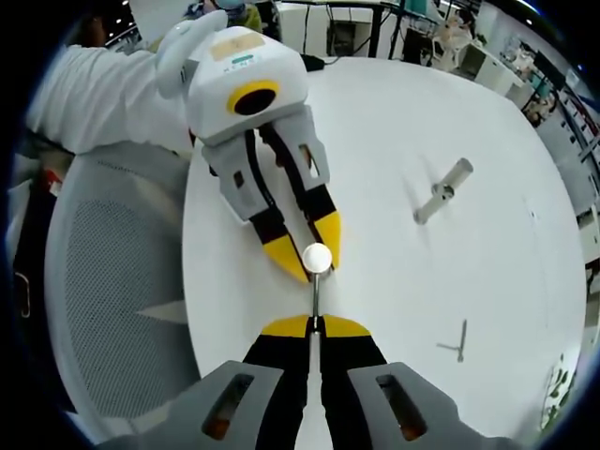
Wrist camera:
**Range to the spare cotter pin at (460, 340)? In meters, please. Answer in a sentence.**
The estimated depth of the spare cotter pin at (460, 340) from the camera is 0.15 m.

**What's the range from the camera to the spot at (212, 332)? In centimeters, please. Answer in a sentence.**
From where the picture was taken, the spot at (212, 332) is about 16 cm away.

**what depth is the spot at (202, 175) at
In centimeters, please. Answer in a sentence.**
The spot at (202, 175) appears at a camera distance of 23 cm.

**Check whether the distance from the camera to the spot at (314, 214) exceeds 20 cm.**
No

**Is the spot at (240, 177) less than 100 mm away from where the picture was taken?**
No

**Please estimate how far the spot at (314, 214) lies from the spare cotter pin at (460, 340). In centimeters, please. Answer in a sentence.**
The segment joining the spot at (314, 214) and the spare cotter pin at (460, 340) has a length of 22 cm.

